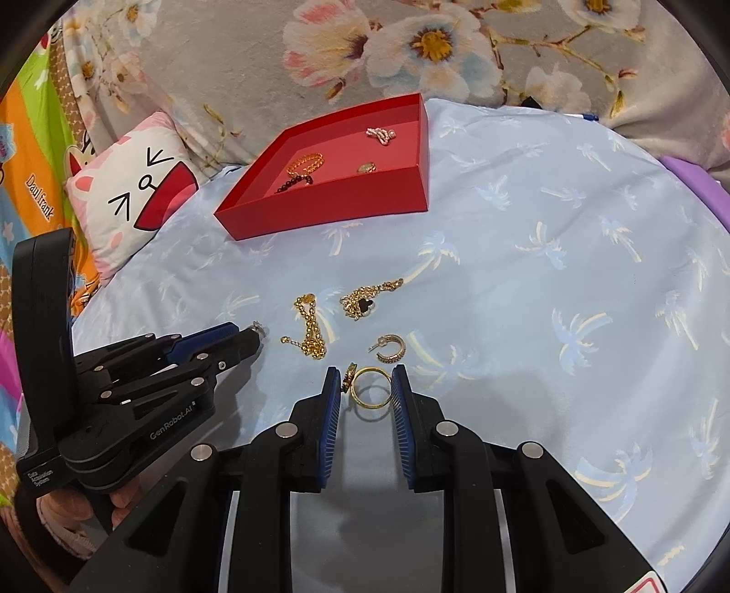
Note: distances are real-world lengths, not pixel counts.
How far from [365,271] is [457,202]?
114 mm

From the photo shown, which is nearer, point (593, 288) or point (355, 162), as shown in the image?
point (593, 288)

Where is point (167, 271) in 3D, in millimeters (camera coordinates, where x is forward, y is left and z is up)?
(340, 296, 52)

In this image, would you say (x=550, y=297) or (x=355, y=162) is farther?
(x=355, y=162)

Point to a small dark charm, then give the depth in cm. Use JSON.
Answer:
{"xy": [349, 377], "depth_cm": 15.6}

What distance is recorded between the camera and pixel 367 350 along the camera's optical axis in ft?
0.55

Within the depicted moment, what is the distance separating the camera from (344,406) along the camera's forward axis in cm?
14.6

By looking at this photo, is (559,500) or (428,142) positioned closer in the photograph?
(559,500)

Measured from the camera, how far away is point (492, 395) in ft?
0.42

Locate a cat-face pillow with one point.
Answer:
(132, 196)

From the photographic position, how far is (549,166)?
238 mm

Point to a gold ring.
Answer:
[372, 388]

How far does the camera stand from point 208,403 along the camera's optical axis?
0.10m

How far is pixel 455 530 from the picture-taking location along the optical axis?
44mm

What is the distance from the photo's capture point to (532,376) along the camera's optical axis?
126mm

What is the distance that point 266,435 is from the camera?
2.96 inches

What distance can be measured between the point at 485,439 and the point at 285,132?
51.0cm

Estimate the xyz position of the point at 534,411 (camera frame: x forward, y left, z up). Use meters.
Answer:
(0.113, -0.082, -0.051)

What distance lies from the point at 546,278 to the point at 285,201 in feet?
0.79

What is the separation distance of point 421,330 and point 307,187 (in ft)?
0.56
